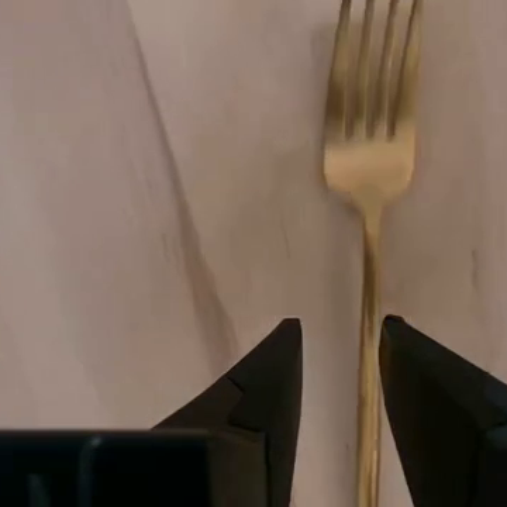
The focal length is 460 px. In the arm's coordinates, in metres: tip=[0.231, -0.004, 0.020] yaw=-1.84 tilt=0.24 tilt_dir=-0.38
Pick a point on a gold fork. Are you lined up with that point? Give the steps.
Gold fork: at (369, 117)
Going straight down, the gripper lands at: (333, 303)
Error right in the image ≈ 0.010 m
Error up in the image ≈ 0.055 m
Image right, in the arm's axes = (cos(yaw), sin(yaw)) = (cos(-1.84), sin(-1.84)) = (-0.266, -0.964)
Image up, in the arm's axes = (-sin(yaw), cos(yaw)) = (0.964, -0.266)
Move = error right × image right + error up × image up = 0.010 × (-0.266, -0.964) + 0.055 × (0.964, -0.266) = (0.050, -0.024) m
Goal = tip + move = (0.231, -0.004) + (0.050, -0.024) = (0.281, -0.028) m
Length of the move = √(0.050² + (-0.024)²) = 0.055 m
Lined up (within 0.02 m)? 0.055 ≥ 0.02, so no
